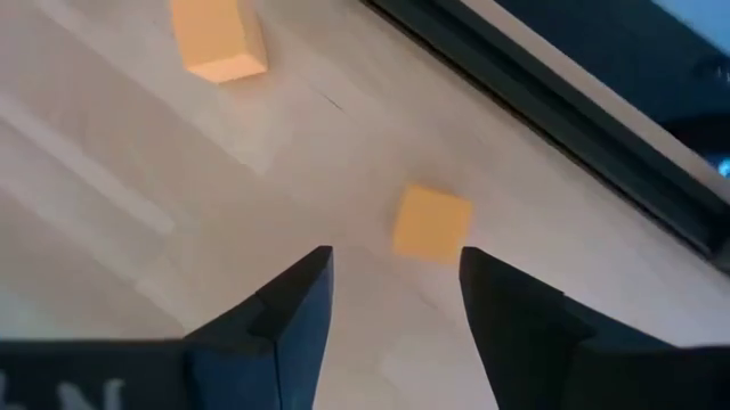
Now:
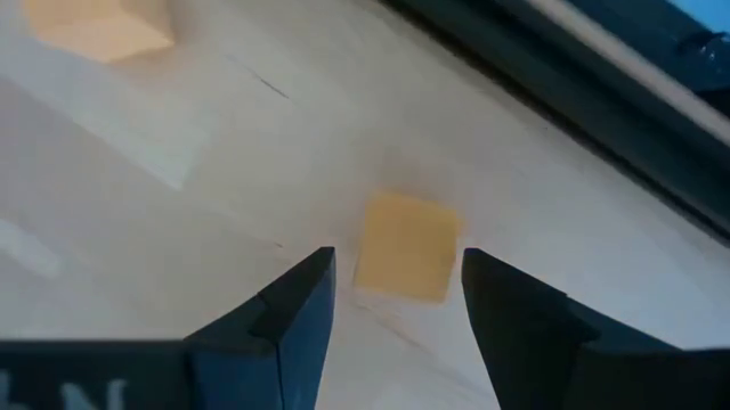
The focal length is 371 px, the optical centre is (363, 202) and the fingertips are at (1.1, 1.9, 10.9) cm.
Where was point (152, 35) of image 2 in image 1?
[255, 65]
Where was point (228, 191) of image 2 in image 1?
[298, 179]
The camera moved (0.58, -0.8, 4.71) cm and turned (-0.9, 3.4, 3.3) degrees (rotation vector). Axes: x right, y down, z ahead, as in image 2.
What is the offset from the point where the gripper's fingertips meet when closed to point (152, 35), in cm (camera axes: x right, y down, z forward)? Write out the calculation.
Match in image 1: (255, 65)
Lens distortion: small
Corrected for the turn = (255, 65) rotated by (0.9, -3.4, -3.3) degrees = (222, 63)
Shift in x = 222 − 152 = 70 px
Pixels from centre = 222 − 363 = -141 px
Depth = (focal length × move right − pixels from centre × move ahead) / shift = (371 × 0.58 − (-141) × 4.71) / 70 = (215.18 − (-664.11)) / 70 = 879.29 / 70 = 12.6 cm
Right of the camera = (x − centre x) × depth / focal length = (152 − 363) × 12.6 / 371 = -7.2 cm
Down from the camera = (y − centre y) × depth / focal length = (35 − 202) × 12.6 / 371 = -5.7 cm
From the fingertips = (right, down, depth) − fingertips = (-7.2, -5.7, 12.6) − (1.1, 1.9, 10.9) = (-8.3, -7.6, 1.7) cm
Is that point where the fingertips would close? no
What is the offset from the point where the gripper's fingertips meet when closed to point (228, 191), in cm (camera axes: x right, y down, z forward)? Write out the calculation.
Match in image 1: (298, 179)
Lens distortion: small
Corrected for the turn = (298, 179) rotated by (0.9, -3.4, -3.3) degrees = (274, 177)
Shift in x = 274 − 228 = 46 px
Pixels from centre = 274 − 363 = -89 px
Depth = (focal length × move right − pixels from centre × move ahead) / shift = (371 × 0.58 − (-89) × 4.71) / 46 = (215.18 − (-419.19)) / 46 = 634.37 / 46 = 13.8 cm
Right of the camera = (x − centre x) × depth / focal length = (228 − 363) × 13.8 / 371 = -5.0 cm
Down from the camera = (y − centre y) × depth / focal length = (191 − 202) × 13.8 / 371 = -0.4 cm
From the fingertips = (right, down, depth) − fingertips = (-5.0, -0.4, 13.8) − (1.1, 1.9, 10.9) = (-6.1, -2.3, 2.9) cm
Is that point where the fingertips would close? no
